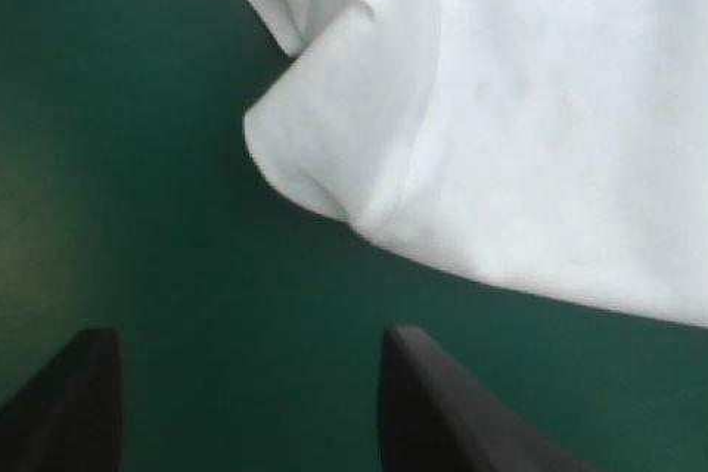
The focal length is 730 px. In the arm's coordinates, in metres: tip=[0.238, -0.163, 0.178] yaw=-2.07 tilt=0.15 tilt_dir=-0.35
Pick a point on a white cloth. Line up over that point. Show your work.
White cloth: pixel (500, 99)
Where the gripper would land: (258, 223)
Error right in the image ≈ 0.070 m
Error up in the image ≈ 0.035 m
Image right, in the arm's axes = (cos(yaw), sin(yaw)) = (cos(-2.07), sin(-2.07)) = (-0.479, -0.878)
Image up, in the arm's axes = (-sin(yaw), cos(yaw)) = (0.878, -0.479)
Move = error right * image right + error up * image up = 0.070 * (-0.479, -0.878) + 0.035 * (0.878, -0.479) = (-0.003, -0.078) m
New position = tip + move = (0.238, -0.163) + (-0.003, -0.078) = (0.235, -0.241) m
Length of the move = sqrt((-0.003)^2 + (-0.078)^2) = 0.078 m
Lined up already (within 0.02 m)? 0.078 >= 0.02, so no
